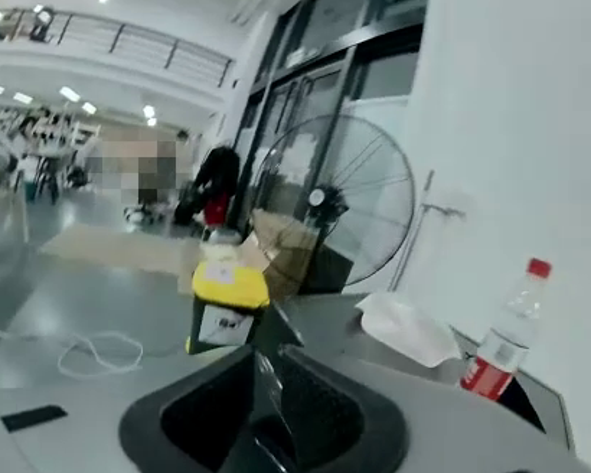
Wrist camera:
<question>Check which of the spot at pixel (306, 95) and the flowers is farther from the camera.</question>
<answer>The camera can't see the flowers from here.</answer>
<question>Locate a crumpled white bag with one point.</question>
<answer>(405, 326)</answer>
